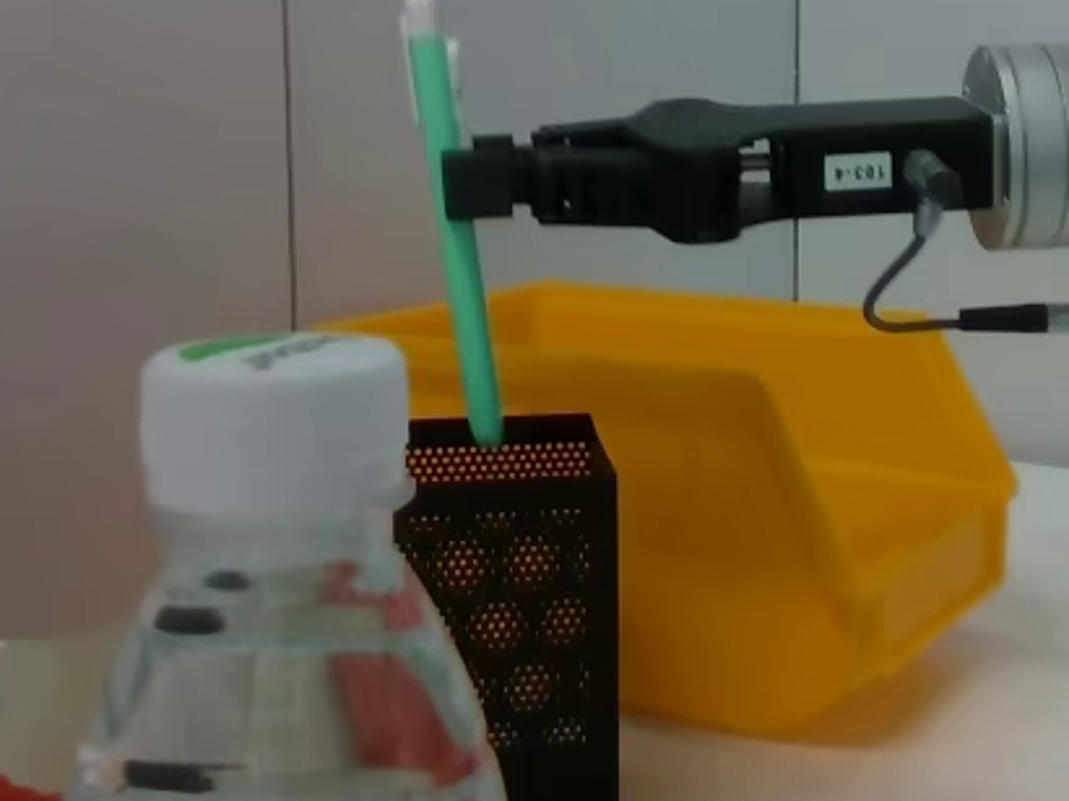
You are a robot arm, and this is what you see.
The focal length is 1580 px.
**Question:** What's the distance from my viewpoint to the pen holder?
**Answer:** about 40.9 cm

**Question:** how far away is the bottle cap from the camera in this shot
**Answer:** about 18.3 cm

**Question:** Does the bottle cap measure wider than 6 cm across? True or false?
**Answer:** false

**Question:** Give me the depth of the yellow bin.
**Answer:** about 58.9 cm

